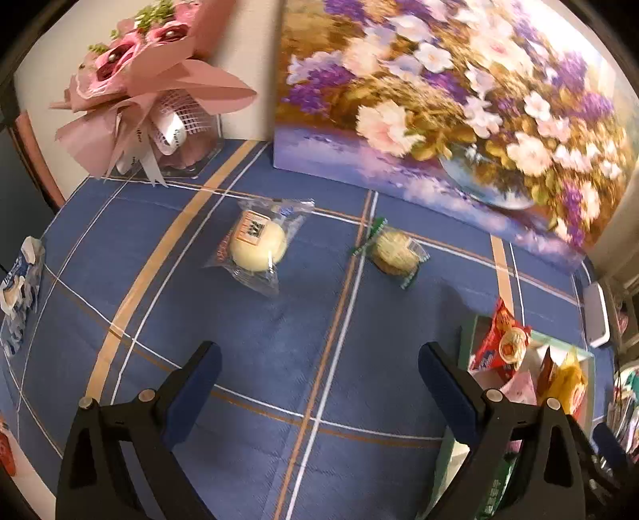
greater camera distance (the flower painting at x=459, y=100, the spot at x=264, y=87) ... The spot at x=264, y=87
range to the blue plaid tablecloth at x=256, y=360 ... 0.206 m
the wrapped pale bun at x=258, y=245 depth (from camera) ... 0.222 m
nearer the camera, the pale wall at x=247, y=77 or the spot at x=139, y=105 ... The spot at x=139, y=105
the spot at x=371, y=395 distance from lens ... 0.195 m
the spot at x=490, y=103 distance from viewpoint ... 0.185 m
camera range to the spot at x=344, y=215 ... 0.301 m
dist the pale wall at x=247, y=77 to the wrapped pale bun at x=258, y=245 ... 0.311 m
